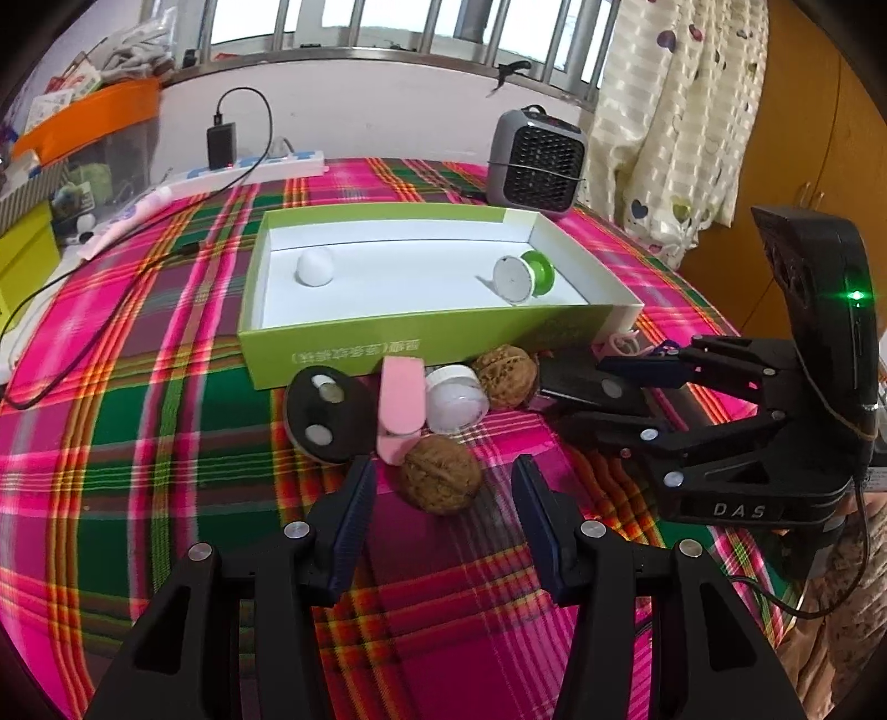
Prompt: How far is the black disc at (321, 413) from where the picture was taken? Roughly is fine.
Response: Close to 12 centimeters.

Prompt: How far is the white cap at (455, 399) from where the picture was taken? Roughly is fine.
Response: Close to 14 centimeters.

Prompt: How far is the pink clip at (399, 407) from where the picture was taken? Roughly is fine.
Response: Close to 13 centimeters.

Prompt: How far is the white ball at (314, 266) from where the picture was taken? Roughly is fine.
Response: Close to 19 centimeters.

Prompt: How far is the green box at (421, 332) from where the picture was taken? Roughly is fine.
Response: Close to 15 centimeters.

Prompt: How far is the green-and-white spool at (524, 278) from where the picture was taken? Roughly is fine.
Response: Close to 21 centimeters.

